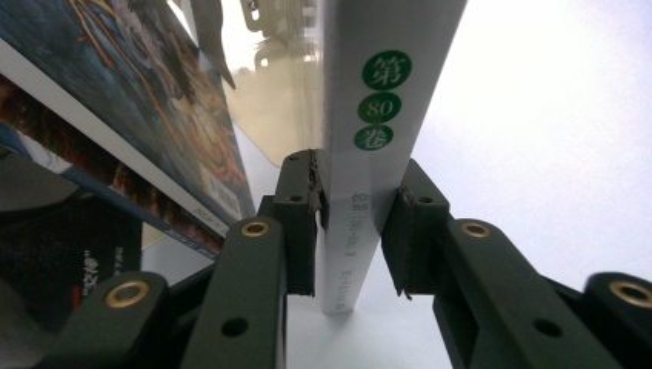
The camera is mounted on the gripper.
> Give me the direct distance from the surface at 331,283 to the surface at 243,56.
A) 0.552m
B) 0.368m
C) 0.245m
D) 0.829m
C
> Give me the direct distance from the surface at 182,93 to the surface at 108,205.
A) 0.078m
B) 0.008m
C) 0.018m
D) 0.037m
A
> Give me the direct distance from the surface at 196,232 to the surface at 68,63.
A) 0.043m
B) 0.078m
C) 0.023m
B
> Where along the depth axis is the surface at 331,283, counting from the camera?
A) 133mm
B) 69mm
A
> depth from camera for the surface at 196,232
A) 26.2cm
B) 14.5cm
B
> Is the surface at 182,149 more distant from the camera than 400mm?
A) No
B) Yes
A
